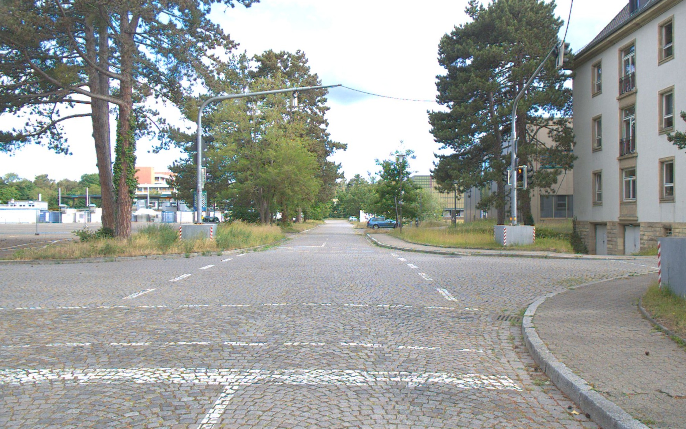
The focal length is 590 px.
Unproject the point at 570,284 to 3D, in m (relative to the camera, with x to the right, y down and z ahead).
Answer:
(5.27, 1.54, 13.62)

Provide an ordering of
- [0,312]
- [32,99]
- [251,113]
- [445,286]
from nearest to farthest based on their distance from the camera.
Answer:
[0,312] → [445,286] → [32,99] → [251,113]

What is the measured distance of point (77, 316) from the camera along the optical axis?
940 centimetres

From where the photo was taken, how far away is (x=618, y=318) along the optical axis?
844cm

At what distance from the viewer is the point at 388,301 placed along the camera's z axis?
1062 cm

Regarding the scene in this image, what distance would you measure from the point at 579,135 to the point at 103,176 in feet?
105

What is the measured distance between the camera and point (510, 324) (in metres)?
8.74

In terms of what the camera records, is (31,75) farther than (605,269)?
Yes

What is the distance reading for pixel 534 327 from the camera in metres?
7.96

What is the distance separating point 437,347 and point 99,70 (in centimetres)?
2101

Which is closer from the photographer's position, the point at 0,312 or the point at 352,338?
the point at 352,338

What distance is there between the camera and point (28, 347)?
279 inches

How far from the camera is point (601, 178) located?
38.2 metres

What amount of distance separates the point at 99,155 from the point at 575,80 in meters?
32.9

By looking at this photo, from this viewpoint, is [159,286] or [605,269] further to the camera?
[605,269]

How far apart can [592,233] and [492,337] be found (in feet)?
118

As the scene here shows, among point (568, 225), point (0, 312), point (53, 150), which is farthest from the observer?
point (568, 225)

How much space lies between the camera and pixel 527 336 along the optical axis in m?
7.85

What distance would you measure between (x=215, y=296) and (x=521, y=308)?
5.64m

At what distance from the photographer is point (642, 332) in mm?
7392

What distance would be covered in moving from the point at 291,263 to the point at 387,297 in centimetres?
799

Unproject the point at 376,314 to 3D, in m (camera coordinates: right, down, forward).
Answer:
(0.54, 1.52, 9.44)

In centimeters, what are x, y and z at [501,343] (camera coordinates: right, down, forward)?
(202, 157, 749)
